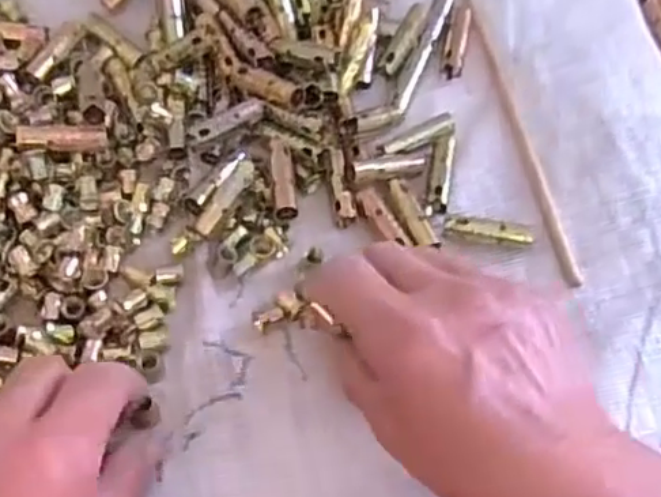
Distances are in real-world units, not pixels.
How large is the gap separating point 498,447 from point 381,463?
4.7cm

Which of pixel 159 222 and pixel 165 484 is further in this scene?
pixel 159 222

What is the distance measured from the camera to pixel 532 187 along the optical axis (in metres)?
0.39

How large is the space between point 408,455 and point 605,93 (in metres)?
0.22

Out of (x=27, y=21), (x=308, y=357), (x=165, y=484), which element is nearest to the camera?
(x=165, y=484)

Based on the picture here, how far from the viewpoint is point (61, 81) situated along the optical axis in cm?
38.0

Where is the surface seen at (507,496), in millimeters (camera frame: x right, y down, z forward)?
(68, 97, 300)

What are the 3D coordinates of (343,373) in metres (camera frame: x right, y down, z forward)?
(0.005, 0.056, 0.342)

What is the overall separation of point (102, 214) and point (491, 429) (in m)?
0.20

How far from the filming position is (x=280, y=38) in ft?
1.34

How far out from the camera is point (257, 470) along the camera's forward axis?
315 mm

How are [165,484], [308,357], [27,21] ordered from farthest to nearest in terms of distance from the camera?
[27,21], [308,357], [165,484]

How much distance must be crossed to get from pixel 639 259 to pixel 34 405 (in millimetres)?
274

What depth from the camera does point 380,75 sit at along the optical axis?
415mm

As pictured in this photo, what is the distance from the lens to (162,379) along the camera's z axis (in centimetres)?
32.8

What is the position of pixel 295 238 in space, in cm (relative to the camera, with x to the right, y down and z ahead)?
(-1.8, -0.3, 37.1)

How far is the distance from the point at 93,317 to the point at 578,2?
1.002 feet

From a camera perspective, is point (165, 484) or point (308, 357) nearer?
point (165, 484)

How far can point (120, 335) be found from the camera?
1.083 ft

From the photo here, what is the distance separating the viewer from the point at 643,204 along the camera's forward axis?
38.8 cm

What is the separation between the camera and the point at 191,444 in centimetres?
31.6

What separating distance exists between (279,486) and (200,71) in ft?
0.70

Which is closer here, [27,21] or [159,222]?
[159,222]
